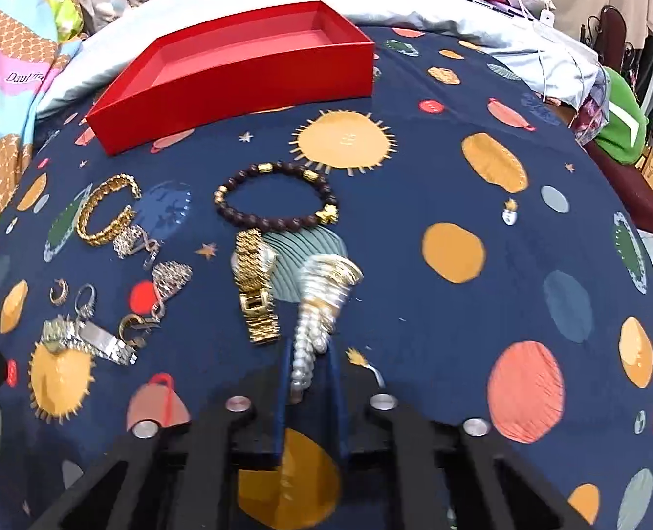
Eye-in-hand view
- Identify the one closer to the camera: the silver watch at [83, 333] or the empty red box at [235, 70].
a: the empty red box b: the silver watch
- b
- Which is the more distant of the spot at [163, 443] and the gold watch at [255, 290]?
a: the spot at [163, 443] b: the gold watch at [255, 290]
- b
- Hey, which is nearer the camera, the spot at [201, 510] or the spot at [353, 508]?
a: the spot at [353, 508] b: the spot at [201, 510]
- b
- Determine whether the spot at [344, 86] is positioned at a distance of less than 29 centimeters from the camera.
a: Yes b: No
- a
